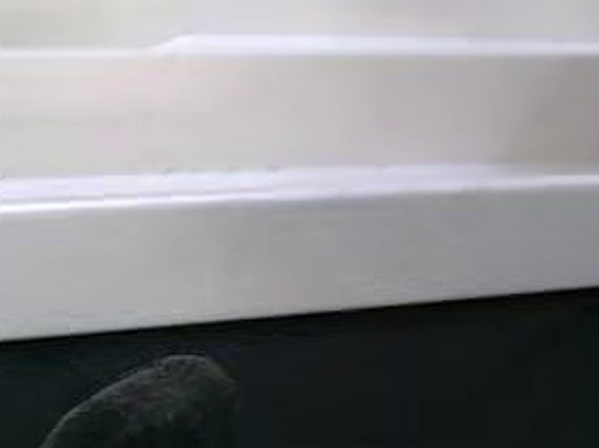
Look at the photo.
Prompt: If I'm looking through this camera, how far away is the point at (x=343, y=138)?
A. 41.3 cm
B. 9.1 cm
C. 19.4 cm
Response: C

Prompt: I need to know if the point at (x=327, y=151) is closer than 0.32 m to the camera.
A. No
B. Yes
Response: B

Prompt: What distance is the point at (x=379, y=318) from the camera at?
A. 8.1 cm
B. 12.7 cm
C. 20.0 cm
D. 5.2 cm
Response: C

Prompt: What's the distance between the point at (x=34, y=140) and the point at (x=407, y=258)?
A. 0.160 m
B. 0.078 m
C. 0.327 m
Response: B

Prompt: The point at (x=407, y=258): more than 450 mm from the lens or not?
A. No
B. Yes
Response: A

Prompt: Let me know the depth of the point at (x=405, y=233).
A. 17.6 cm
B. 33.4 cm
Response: A

